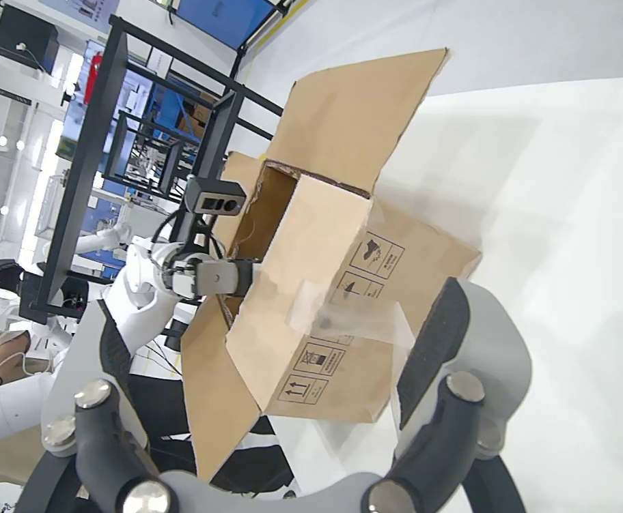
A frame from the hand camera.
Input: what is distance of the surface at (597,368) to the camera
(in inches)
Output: 10.1
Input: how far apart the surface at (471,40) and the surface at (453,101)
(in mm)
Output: 1150
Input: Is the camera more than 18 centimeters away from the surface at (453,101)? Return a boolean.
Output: True
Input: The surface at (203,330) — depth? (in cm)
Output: 50.1
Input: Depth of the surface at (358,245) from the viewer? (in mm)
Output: 284
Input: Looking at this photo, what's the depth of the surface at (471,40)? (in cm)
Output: 131.6
